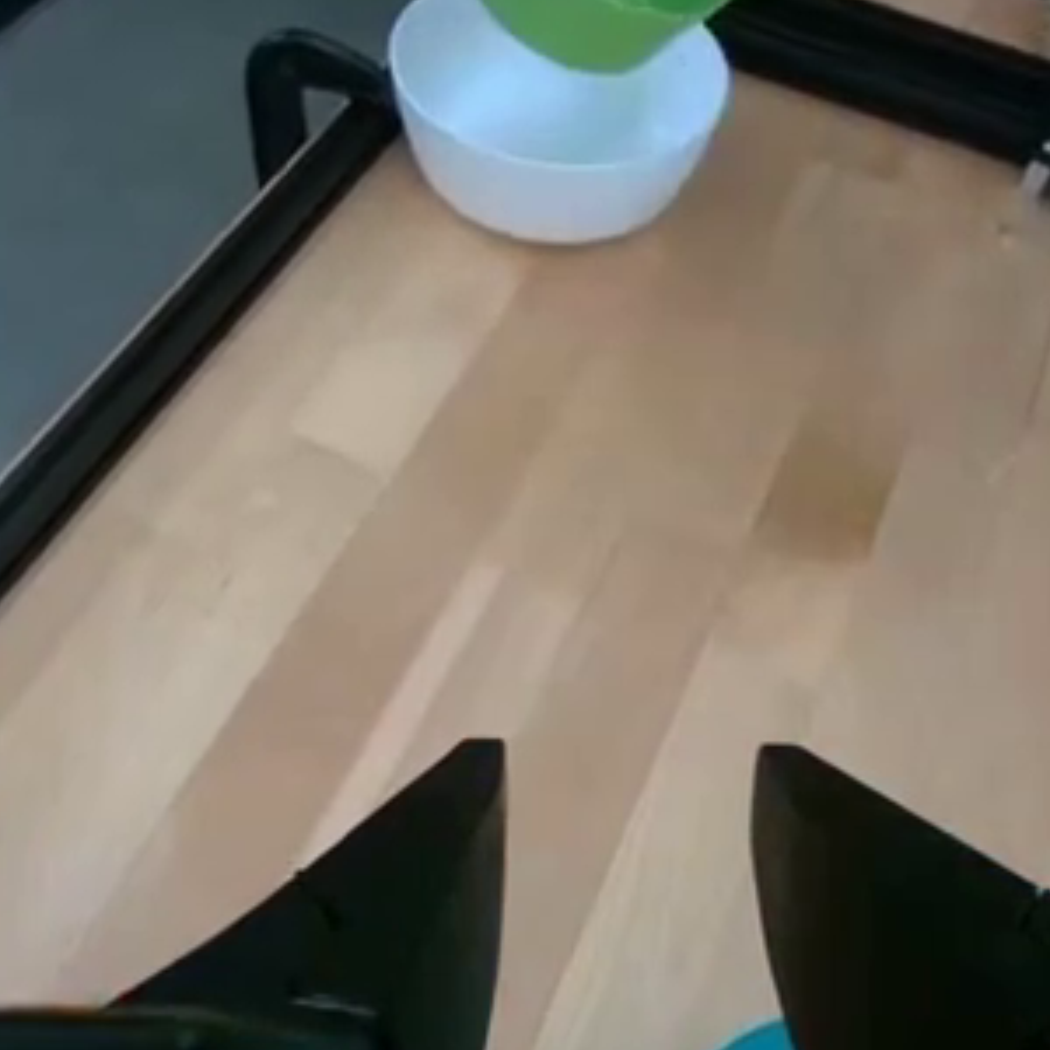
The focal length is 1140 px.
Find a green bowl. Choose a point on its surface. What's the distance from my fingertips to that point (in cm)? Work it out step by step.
Where the fingertips would meet: pixel (626, 791), depth ≈ 11.0 cm
Green bowl: pixel (593, 5), depth ≈ 44.8 cm
Forward = object depth - fingertip depth = 44.8 - 11.0 = 33.8 cm
Right of the fingertips ≈ 1.8 cm
Down from the fingertips ≈ -25.3 cm
Total distance = sqrt(forward^2 + right^2 + down^2) = sqrt(33.8^2 + 1.8^2 + (-25.3)^2) = 42.3 cm
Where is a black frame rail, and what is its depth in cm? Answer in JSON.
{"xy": [817, 40], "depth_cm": 63.4}
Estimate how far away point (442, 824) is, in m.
0.085
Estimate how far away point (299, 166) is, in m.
0.543
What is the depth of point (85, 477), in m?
0.440
